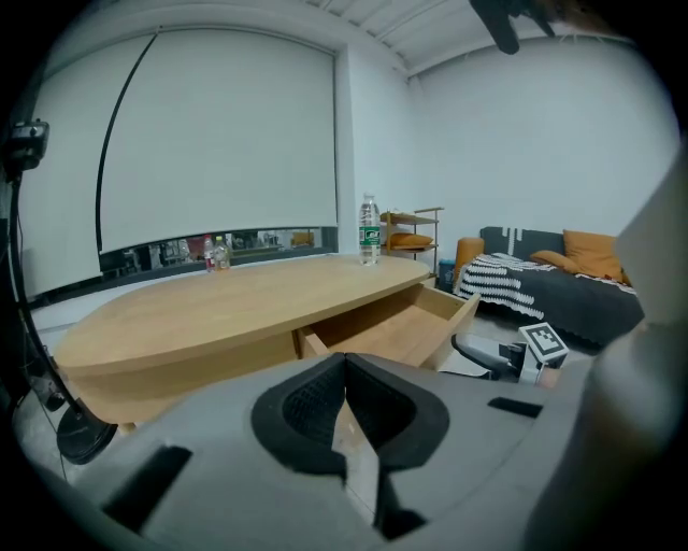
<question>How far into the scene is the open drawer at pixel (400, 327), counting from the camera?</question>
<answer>344 mm</answer>
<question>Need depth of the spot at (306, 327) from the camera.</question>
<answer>237 mm</answer>
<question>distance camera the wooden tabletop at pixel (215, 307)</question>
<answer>222 mm</answer>
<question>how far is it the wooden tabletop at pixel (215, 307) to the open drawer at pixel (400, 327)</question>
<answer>363 mm</answer>
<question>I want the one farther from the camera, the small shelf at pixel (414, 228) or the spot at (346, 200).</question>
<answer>the small shelf at pixel (414, 228)</answer>
